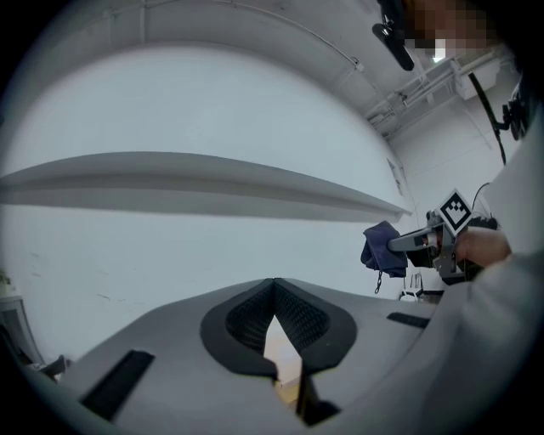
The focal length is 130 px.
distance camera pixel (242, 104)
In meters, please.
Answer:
About 0.464 m from the camera.
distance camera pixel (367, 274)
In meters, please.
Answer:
About 0.781 m from the camera.
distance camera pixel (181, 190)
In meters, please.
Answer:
About 0.423 m from the camera.
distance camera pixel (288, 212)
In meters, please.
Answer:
About 0.597 m from the camera.
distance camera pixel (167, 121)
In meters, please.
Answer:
About 0.310 m from the camera.
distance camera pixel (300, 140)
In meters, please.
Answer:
About 0.541 m from the camera.
